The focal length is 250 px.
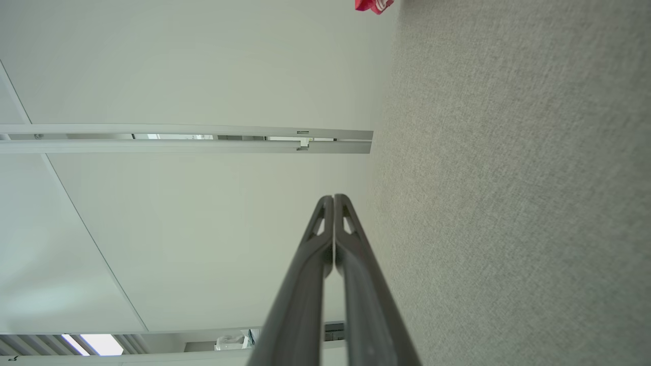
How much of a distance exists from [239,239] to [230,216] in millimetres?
109

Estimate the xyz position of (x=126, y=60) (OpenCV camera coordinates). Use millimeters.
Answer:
(-496, -306, 614)

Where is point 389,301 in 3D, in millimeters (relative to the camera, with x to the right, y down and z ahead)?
(16, 30, 62)

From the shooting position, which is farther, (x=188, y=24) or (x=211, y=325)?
(x=211, y=325)

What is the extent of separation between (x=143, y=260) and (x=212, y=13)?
919 mm

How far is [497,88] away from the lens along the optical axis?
0.542ft

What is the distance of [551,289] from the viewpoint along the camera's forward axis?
13.1 cm

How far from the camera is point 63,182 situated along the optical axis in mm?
765

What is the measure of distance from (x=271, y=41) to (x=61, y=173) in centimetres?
77.0

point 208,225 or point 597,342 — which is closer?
point 597,342

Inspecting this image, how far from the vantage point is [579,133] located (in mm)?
117

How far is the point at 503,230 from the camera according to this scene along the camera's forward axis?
0.524 ft

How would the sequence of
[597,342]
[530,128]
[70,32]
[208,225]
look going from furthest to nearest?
[208,225]
[70,32]
[530,128]
[597,342]

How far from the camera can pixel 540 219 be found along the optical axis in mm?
137

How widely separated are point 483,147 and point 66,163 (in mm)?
1056

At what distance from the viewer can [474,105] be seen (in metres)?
0.185

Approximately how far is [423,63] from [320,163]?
1.879 ft

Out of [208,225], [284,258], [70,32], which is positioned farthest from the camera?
[284,258]

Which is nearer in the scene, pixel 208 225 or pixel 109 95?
pixel 109 95

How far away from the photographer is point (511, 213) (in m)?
0.155

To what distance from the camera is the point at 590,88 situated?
0.367 ft

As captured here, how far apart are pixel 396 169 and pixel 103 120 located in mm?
813

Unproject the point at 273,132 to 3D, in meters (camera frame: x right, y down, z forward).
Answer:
(-0.149, -0.145, 0.749)
